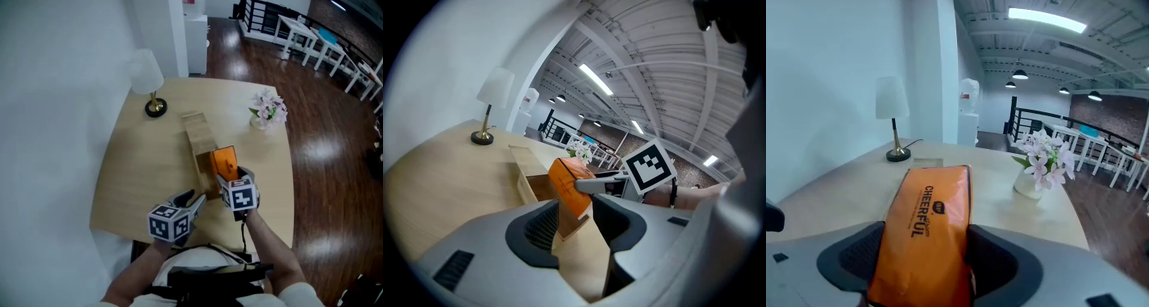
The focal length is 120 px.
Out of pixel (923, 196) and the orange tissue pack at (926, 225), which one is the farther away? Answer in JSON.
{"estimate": "pixel (923, 196)"}
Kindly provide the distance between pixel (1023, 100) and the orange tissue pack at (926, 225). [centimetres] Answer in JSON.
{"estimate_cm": 594.2}
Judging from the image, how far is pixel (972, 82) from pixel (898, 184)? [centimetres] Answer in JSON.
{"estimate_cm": 160.4}
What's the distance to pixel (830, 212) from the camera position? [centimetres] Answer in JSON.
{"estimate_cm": 21.2}
